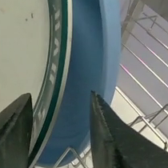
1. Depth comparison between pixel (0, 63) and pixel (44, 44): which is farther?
pixel (0, 63)
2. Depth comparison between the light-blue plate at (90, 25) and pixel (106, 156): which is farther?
light-blue plate at (90, 25)
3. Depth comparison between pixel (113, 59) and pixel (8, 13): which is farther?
pixel (8, 13)
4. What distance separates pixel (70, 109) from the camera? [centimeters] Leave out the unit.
17.1
